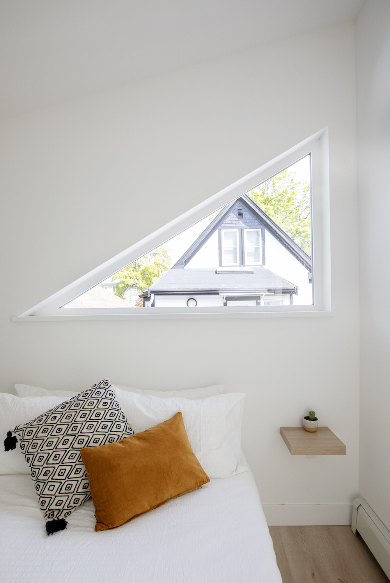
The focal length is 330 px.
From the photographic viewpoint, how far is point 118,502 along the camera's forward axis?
4.03ft

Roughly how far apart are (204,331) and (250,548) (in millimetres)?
1029

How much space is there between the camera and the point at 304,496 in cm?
189

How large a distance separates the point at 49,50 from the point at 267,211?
4.49 ft

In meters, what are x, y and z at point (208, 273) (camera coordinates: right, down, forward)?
(0.09, -0.11, 2.03)

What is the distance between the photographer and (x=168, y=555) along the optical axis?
107cm

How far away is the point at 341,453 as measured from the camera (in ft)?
5.34

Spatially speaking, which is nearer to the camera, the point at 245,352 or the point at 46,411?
the point at 46,411

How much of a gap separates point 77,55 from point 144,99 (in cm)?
41

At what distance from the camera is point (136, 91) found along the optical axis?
1.89 metres

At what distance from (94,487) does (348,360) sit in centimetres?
142

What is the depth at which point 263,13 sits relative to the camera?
1.60 meters

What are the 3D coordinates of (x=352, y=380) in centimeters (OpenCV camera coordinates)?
(89, 50, 186)

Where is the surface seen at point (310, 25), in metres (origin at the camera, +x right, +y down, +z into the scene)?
(0.62, -1.42, 1.76)

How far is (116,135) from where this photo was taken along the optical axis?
1901 millimetres

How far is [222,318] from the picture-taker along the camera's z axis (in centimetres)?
188

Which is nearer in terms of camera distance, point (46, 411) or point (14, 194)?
point (46, 411)

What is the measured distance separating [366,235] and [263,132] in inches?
31.4

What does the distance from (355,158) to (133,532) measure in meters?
2.04

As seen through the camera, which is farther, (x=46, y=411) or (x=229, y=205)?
(x=229, y=205)

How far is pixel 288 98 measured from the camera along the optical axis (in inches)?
72.3
